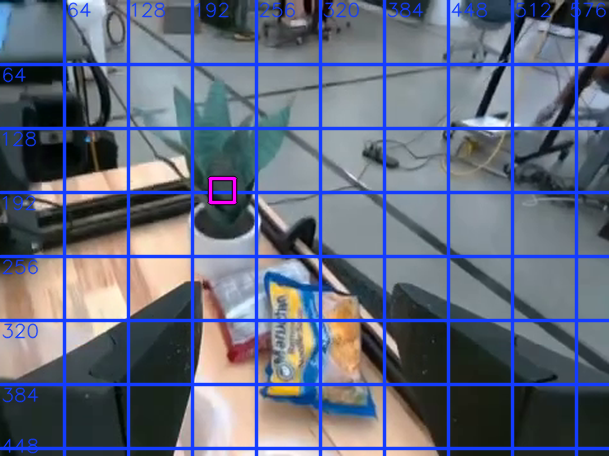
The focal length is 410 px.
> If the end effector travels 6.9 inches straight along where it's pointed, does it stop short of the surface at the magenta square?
Yes
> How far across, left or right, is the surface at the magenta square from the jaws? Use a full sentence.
For the fingers to line up with the surface at the magenta square, the hand should shift 2.1 inches to the left.
